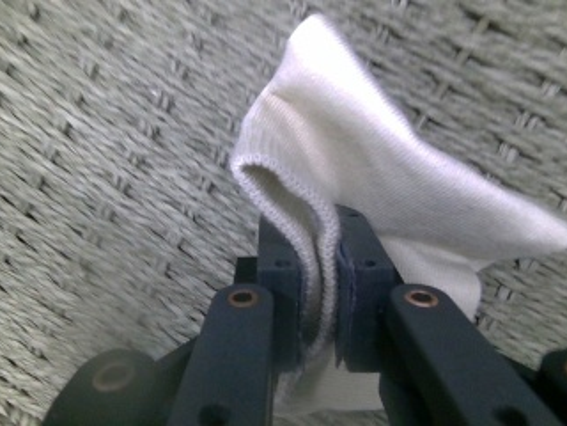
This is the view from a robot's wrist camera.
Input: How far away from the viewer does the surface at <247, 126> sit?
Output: 9.7 cm
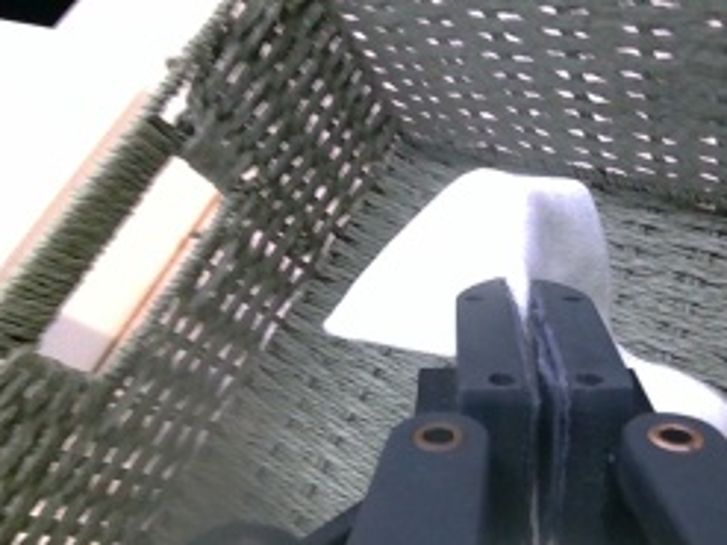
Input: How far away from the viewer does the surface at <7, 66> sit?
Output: 48.4 cm
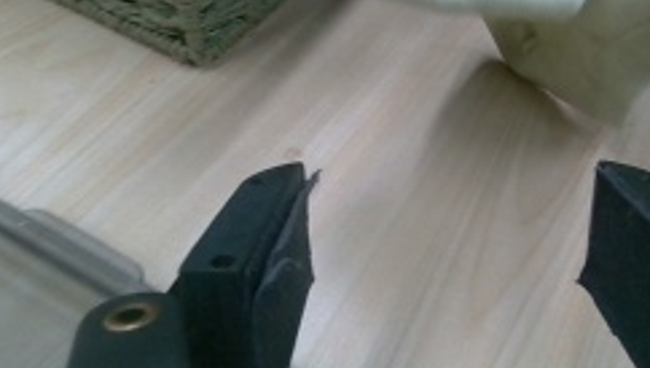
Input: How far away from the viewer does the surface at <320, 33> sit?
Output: 24.4 cm
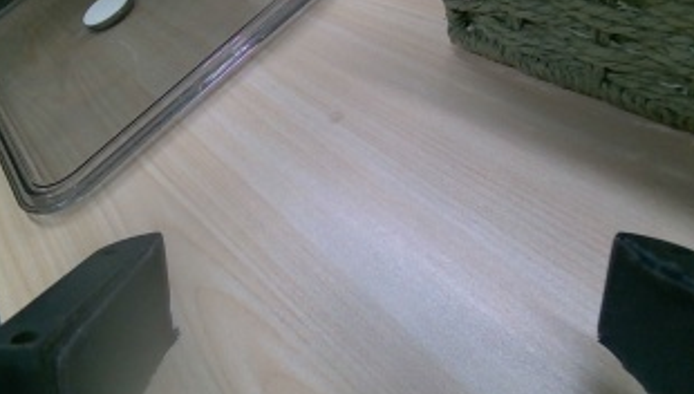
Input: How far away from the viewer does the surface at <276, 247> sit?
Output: 16.3 cm
